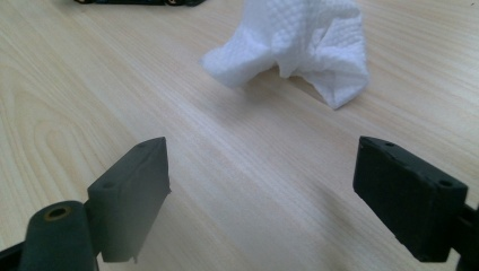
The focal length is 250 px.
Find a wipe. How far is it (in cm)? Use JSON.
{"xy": [299, 35], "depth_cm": 11.6}
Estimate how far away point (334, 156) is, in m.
0.131
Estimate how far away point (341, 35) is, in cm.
14.2
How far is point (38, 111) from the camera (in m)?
0.162
